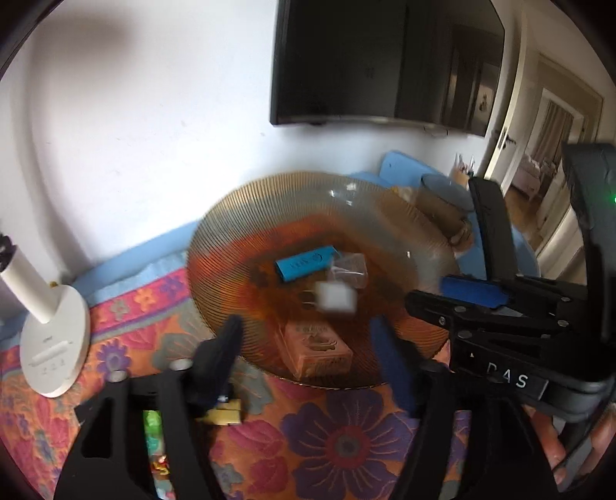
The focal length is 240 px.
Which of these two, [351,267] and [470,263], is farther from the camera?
[470,263]

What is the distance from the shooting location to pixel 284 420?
0.530 ft

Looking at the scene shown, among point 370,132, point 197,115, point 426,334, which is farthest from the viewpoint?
point 370,132

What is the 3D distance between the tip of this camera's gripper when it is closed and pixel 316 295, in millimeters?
126

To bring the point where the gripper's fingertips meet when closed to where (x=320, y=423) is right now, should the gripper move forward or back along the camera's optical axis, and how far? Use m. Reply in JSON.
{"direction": "forward", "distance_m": 0.031}

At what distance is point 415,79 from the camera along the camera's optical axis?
27.6 centimetres

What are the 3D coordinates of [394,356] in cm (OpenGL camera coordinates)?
(3.4, -3.8, -8.0)

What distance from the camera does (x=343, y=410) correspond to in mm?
171

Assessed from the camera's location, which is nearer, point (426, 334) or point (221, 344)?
point (221, 344)

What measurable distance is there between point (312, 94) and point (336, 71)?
0.04 meters

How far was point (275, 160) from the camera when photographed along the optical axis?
365 millimetres

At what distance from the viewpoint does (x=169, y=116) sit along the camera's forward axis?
0.710 feet

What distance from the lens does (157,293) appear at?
22.9 centimetres

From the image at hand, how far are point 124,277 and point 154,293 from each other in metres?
0.07

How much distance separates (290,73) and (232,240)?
0.638 feet

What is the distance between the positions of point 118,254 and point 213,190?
179 mm

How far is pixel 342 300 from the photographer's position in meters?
0.22

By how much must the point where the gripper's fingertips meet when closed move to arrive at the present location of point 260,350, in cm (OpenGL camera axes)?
(-3.3, -3.7, -3.8)

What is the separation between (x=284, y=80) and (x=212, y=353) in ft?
0.79

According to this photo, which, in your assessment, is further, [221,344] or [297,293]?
[297,293]

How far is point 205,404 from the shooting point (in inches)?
2.43

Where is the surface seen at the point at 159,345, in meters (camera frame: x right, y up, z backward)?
(-0.145, -0.088, -0.192)

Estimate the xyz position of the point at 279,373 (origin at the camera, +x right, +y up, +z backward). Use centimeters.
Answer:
(-1.6, -7.5, -13.9)

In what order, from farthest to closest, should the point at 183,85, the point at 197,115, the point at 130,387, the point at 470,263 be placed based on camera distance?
the point at 470,263, the point at 197,115, the point at 183,85, the point at 130,387

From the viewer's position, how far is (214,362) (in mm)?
76

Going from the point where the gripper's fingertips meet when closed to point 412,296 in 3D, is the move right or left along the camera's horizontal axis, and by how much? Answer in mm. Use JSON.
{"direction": "right", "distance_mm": 72}

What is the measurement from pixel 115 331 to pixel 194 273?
0.14m
